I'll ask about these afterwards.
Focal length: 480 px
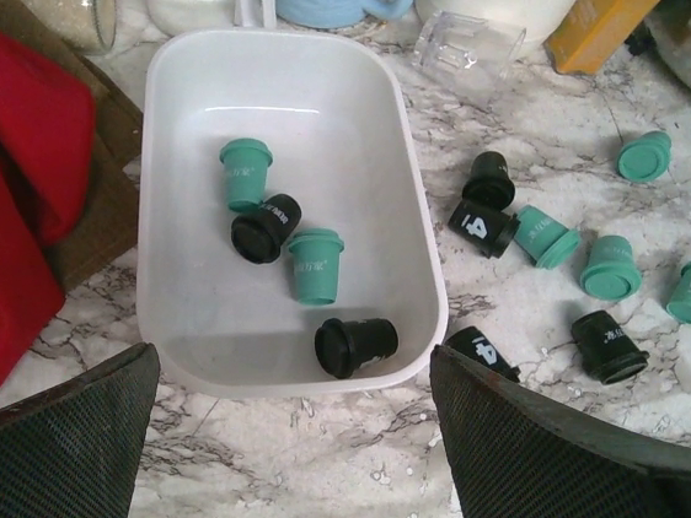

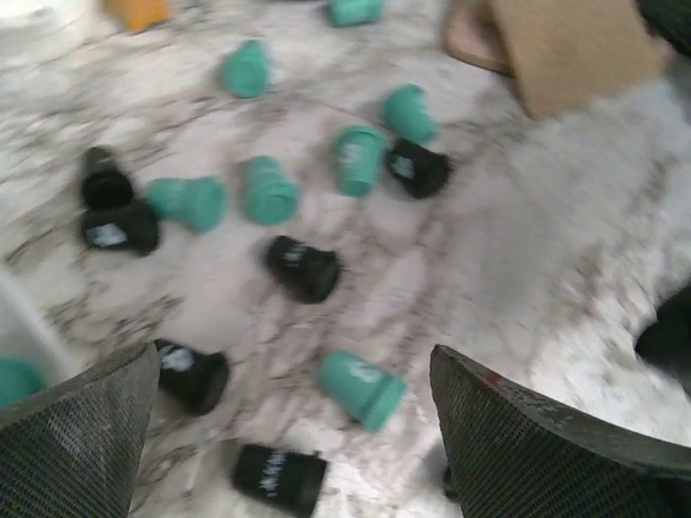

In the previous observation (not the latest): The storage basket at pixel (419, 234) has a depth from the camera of 0.279 m.
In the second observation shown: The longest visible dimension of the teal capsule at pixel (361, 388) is 0.044 m.
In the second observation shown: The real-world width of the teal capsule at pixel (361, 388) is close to 0.030 m.
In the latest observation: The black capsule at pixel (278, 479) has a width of 0.026 m.
